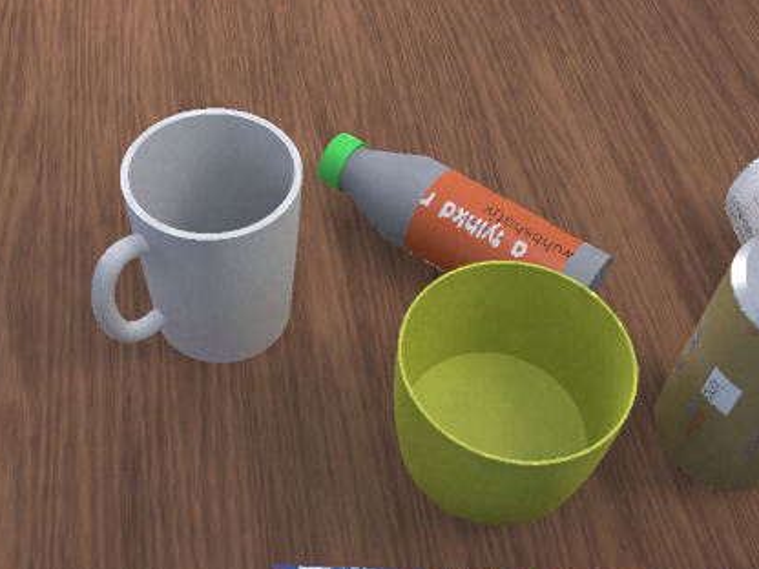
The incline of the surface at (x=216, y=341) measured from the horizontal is 87 degrees.
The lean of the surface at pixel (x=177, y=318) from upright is 4 degrees.
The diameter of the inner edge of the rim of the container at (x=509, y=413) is 4 inches.
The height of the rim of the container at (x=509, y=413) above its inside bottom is 3 inches.
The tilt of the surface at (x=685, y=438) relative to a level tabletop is 90 degrees.
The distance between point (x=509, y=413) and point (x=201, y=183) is 7 inches.
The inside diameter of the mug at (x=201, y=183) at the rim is 3 inches.
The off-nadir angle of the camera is 37 degrees.
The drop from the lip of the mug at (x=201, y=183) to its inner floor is 4 inches.
